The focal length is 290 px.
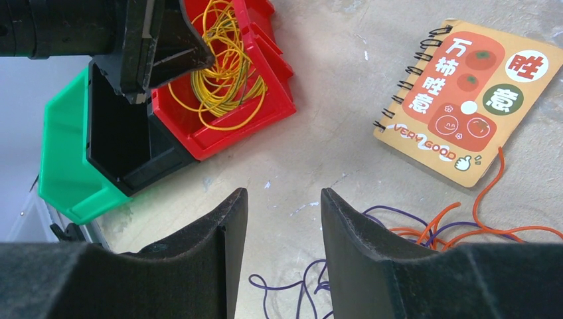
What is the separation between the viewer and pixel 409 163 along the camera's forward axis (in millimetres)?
221

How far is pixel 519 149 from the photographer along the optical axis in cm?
18.7

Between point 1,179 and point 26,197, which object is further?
point 26,197

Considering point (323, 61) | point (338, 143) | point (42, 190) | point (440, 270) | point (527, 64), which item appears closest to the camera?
point (440, 270)

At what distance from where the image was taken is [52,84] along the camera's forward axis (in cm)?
50.7

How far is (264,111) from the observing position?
259 millimetres

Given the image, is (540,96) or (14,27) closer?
(14,27)

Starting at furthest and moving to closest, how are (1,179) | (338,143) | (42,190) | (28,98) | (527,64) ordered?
(1,179)
(28,98)
(42,190)
(338,143)
(527,64)

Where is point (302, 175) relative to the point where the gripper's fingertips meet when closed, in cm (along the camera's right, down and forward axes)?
(1.6, -0.5, 11.8)

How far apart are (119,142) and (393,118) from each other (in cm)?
32.0

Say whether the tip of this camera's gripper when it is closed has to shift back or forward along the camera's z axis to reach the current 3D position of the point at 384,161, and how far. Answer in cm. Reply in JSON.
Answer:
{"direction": "forward", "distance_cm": 8.2}

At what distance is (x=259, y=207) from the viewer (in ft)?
0.939

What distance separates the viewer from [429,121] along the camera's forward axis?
0.209 meters

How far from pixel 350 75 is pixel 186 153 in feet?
0.586

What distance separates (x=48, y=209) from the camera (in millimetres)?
517

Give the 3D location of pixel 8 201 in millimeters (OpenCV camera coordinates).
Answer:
(-547, 73, 561)

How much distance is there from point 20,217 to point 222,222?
704 mm

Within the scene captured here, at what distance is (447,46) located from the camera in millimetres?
212

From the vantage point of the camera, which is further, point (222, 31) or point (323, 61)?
point (222, 31)

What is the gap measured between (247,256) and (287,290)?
52mm

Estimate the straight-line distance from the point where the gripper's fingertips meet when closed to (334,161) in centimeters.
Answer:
11.4

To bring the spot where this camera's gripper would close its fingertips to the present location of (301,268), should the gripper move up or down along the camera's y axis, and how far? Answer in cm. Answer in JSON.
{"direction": "down", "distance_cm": 7.6}

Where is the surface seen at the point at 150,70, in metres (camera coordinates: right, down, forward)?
(-0.093, -0.064, 0.194)

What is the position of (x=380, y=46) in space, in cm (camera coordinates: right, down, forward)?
(8.2, -10.3, 25.3)

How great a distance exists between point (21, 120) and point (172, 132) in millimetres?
420

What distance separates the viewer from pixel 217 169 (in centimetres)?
32.7

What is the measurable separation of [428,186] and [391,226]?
1.60 inches
